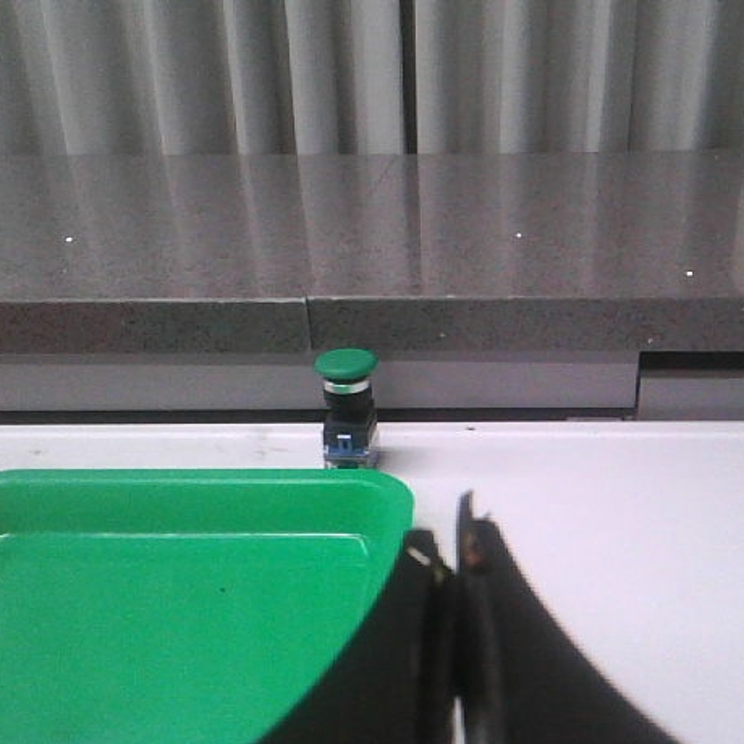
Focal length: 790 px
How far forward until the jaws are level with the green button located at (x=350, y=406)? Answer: 0.341 m
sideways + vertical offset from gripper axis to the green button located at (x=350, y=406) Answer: left 0.058 m, then down 0.117 m
